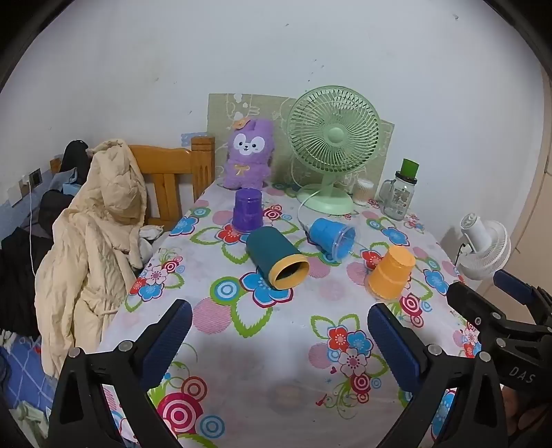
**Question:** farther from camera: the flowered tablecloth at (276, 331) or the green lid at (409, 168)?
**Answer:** green lid

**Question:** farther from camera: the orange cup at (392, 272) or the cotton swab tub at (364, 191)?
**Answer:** cotton swab tub

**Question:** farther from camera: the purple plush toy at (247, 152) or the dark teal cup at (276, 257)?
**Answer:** purple plush toy

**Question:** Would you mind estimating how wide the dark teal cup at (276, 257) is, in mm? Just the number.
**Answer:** 67

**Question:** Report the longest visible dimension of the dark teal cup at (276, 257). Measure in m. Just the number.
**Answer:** 0.115

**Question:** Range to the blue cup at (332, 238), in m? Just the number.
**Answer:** 0.369

